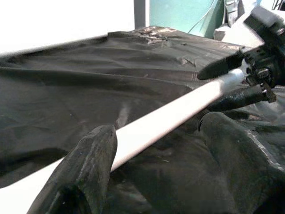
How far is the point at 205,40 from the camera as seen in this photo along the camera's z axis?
610 mm

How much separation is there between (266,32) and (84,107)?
27.0cm

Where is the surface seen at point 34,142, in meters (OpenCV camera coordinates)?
(-0.146, 0.046, 0.237)

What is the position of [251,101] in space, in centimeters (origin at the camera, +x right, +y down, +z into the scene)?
(13.6, -0.8, 23.0)

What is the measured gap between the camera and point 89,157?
6.6 centimetres

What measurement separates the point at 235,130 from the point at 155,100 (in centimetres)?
24.0

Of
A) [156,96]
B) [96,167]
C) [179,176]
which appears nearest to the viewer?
[96,167]

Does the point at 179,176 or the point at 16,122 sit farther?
the point at 16,122

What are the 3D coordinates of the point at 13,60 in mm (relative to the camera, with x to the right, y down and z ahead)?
(-333, -118, 454)

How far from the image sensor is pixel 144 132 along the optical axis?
0.647ft

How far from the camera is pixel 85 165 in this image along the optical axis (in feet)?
0.205

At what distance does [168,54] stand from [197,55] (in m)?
0.079

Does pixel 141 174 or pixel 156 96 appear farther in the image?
pixel 156 96

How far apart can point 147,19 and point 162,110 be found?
78.5cm

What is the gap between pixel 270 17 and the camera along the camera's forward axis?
194mm

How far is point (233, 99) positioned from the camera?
9.28 inches

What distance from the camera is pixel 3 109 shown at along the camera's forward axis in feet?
0.957

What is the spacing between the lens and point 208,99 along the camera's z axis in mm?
239

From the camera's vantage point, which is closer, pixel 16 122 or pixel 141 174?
pixel 141 174

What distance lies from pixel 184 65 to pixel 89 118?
26.4 cm

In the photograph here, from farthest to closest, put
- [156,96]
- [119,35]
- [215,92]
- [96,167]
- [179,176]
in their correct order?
[119,35] > [156,96] > [215,92] > [179,176] > [96,167]

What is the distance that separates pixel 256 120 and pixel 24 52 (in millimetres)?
571

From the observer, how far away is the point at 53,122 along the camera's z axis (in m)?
0.269
